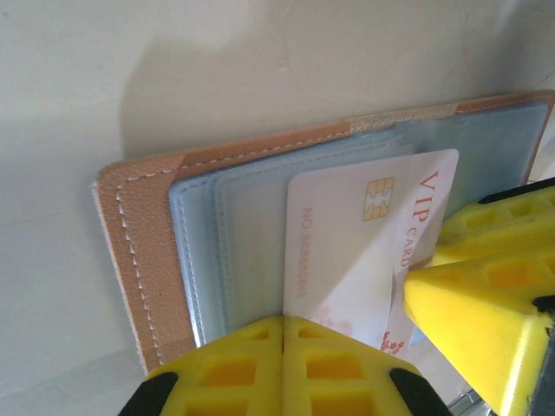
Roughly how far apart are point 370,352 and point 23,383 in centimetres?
7.2

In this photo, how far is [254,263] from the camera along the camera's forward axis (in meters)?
0.080

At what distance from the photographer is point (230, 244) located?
0.244 feet

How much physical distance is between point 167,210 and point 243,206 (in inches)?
0.60

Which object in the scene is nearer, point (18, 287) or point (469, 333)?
point (18, 287)

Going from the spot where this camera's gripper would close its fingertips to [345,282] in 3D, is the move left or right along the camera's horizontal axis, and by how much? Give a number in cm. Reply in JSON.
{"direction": "right", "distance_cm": 1.8}

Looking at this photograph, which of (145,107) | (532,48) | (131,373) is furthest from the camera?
(532,48)

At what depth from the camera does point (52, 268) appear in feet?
0.210

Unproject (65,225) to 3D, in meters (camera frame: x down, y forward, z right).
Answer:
(0.003, 0.062, -0.039)

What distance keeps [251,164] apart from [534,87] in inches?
4.84

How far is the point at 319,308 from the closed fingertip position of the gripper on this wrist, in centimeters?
1.3

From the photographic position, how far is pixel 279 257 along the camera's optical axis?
0.084m

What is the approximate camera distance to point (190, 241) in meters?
0.070

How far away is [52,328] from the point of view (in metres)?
0.069

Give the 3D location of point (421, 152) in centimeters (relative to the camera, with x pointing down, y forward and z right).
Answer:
(-1.5, 9.5, 4.0)

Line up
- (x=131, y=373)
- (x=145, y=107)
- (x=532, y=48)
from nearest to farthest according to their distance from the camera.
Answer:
(x=145, y=107) → (x=131, y=373) → (x=532, y=48)

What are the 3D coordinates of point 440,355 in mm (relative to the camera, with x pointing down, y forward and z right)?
(84, 192, 92)

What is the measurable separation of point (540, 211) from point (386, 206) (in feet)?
0.176

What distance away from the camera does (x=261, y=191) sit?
0.073 m

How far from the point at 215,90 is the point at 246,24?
0.014m

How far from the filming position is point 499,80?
0.376ft

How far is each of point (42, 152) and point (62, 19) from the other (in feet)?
0.068

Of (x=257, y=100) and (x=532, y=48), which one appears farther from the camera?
(x=532, y=48)

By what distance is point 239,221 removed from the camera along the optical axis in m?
0.073

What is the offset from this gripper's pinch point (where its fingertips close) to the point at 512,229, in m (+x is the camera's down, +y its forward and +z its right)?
(-0.028, 0.008, 0.069)

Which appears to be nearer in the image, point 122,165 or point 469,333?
point 122,165

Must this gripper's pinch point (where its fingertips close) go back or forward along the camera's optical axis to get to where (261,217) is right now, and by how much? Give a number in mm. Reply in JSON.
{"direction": "back", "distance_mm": 17}
